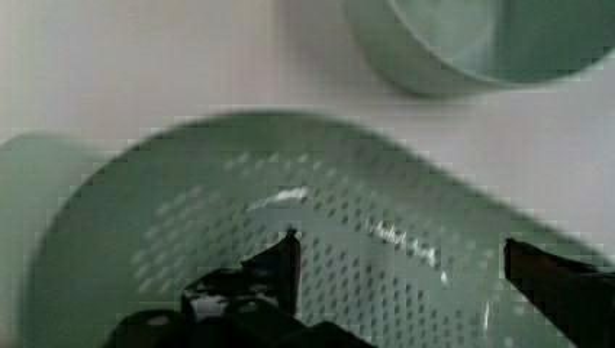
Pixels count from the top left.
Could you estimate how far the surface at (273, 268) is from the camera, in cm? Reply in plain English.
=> The surface at (273, 268) sits 12.6 cm from the camera.
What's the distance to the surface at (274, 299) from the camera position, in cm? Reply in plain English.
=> The surface at (274, 299) has a depth from the camera of 10.9 cm.
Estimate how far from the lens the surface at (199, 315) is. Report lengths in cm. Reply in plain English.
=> The camera's distance to the surface at (199, 315) comes out to 10.3 cm.
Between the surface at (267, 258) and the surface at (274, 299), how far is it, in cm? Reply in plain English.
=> distance from the surface at (274, 299) to the surface at (267, 258) is roughly 2.5 cm
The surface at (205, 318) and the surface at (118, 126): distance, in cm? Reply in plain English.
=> Straight-line distance, the surface at (205, 318) to the surface at (118, 126): 17.4 cm.
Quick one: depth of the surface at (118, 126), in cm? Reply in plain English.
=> In camera coordinates, the surface at (118, 126) has a depth of 24.5 cm.
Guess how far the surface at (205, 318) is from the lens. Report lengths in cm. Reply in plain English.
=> The camera sees the surface at (205, 318) at a depth of 10.3 cm.
